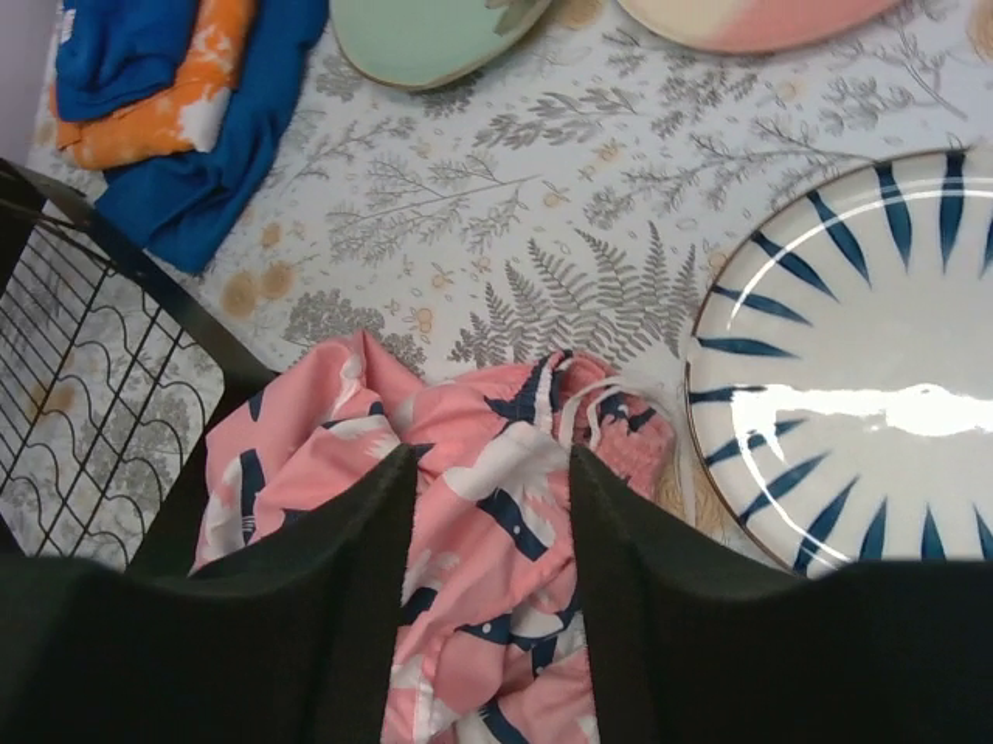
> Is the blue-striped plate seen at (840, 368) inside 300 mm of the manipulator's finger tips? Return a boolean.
True
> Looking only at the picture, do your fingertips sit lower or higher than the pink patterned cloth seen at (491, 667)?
Higher
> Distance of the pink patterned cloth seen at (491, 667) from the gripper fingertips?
Roughly 0.184 m
